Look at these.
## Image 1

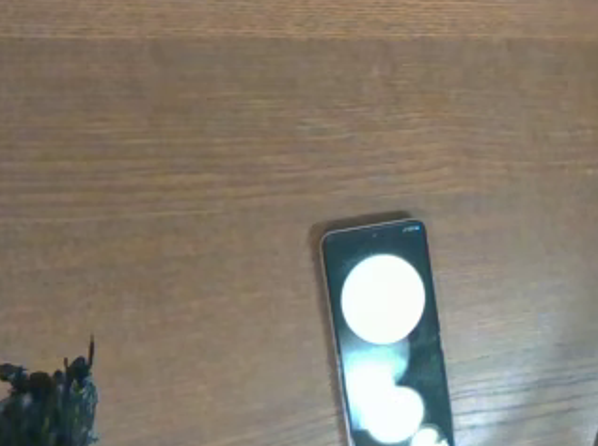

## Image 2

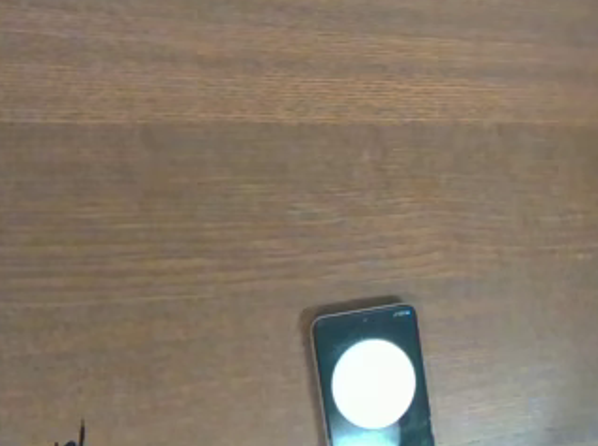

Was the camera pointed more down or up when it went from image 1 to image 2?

Up.

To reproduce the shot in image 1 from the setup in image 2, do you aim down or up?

Down.

